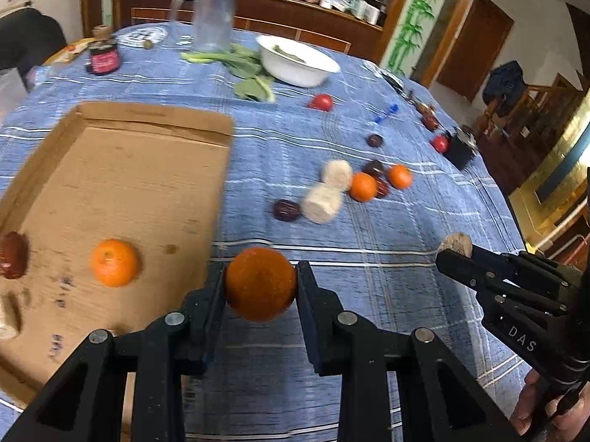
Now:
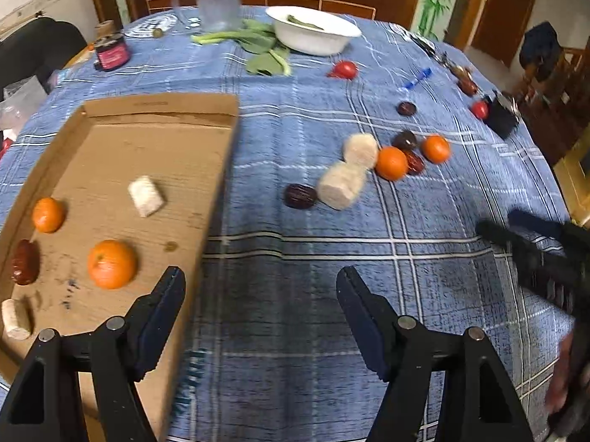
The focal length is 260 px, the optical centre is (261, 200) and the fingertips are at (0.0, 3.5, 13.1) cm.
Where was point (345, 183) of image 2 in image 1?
[326, 201]
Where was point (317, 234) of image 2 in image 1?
[301, 243]
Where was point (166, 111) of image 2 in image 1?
[162, 123]
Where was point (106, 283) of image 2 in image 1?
[113, 281]
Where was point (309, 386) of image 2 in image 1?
[302, 373]
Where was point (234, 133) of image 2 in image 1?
[227, 151]
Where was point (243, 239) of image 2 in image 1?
[238, 245]
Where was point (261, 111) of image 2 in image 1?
[248, 133]
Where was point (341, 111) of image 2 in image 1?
[317, 140]
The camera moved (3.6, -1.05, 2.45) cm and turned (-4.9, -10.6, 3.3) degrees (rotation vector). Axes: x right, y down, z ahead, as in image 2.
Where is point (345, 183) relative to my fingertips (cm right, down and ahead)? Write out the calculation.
In image 1: (326, 201)
Lens distortion: small
Corrected for the turn = (326, 201) rotated by (4.9, 10.6, -3.3) degrees = (380, 173)
Shift in x = 380 - 345 = 35 px
Pixels from centre = 380 - 261 = 119 px
Depth = (focal length * move right - pixels from centre * move ahead) / shift = (260 * 3.6 - 119 * 2.45) / 35 = (936 - 291.55) / 35 = 644.45 / 35 = 18.4 cm
Right of the camera: about 6.2 cm
Down from the camera: about -1.3 cm
Offset = (right, down, depth) - fingertips = (6.2, -1.3, 18.4) - (0.0, 3.5, 13.1) = (6.2, -4.8, 5.3) cm
Is that point where the fingertips would close? no
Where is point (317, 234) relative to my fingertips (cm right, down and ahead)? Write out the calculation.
In image 1: (301, 243)
Lens distortion: small
Corrected for the turn = (301, 243) rotated by (4.9, 10.6, -3.3) degrees = (353, 218)
Shift in x = 353 - 317 = 36 px
Pixels from centre = 353 - 261 = 92 px
Depth = (focal length * move right - pixels from centre * move ahead) / shift = (260 * 3.6 - 92 * 2.45) / 36 = (936 - 225.4) / 36 = 710.6 / 36 = 19.7 cm
Right of the camera = (x - centre x) * depth / focal length = (317 - 261) * 19.7 / 260 = 4.2 cm
Down from the camera = (y - centre y) * depth / focal length = (234 - 200) * 19.7 / 260 = 2.6 cm
Offset = (right, down, depth) - fingertips = (4.2, 2.6, 19.7) - (0.0, 3.5, 13.1) = (4.2, -0.9, 6.6) cm
Is that point where the fingertips would close? no
